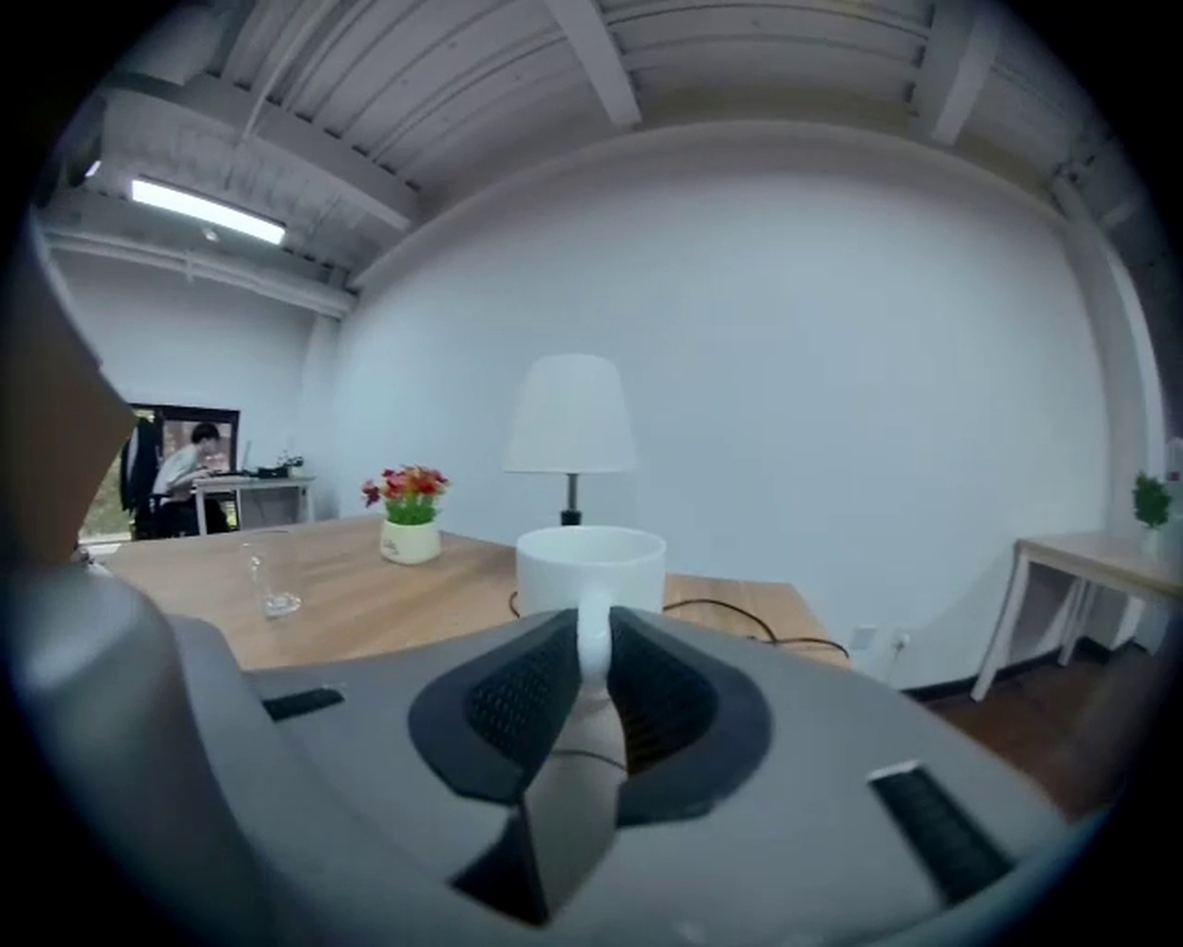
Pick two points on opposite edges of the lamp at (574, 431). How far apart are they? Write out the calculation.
Real span ≈ 17.8 cm
Edges: (523, 382), (615, 471)
Apparent span = √((615 - 523)² + (471 - 382)²) = 128 px
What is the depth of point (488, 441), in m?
0.84
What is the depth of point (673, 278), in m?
0.62
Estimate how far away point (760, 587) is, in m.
0.46
